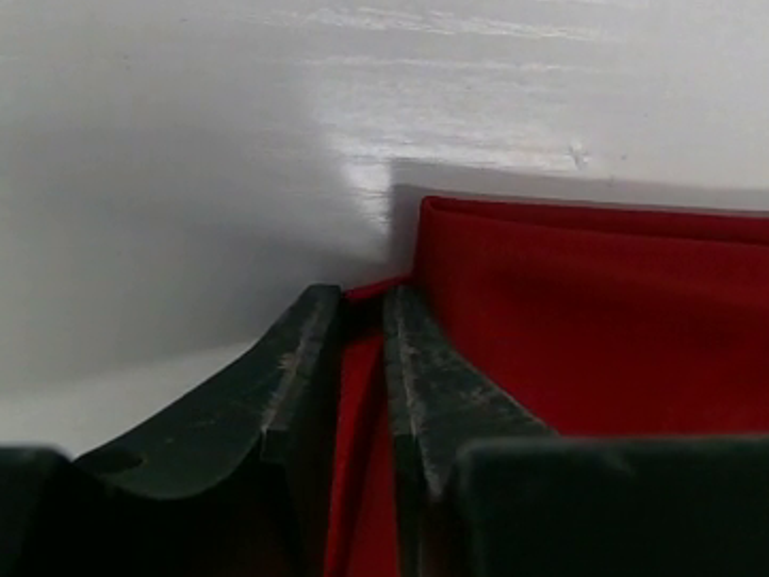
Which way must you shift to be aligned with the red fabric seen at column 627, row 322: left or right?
right

